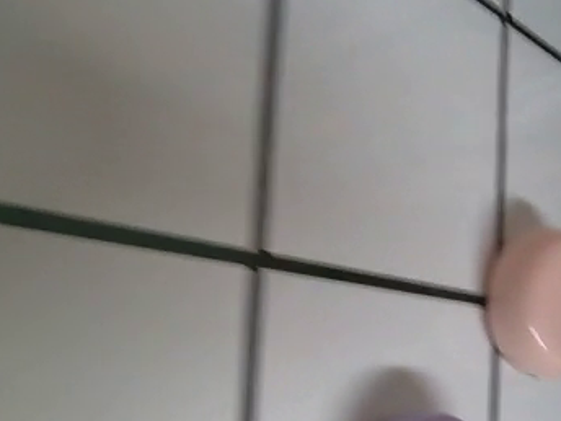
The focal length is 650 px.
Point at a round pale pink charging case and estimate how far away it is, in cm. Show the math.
Pixel: (542, 292)
Edge pixels: (539, 375), (547, 229)
Span in pixels = sqrt((547 - 539)**2 + (375 - 229)**2) = 146 px
Physical span ~ 4.7 cm
Depth = focal length * physical span / span in pixels = 650 * 4.7 / 146 = 20.9 cm
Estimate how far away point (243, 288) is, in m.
0.15
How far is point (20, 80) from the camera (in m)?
0.11
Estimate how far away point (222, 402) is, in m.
0.14
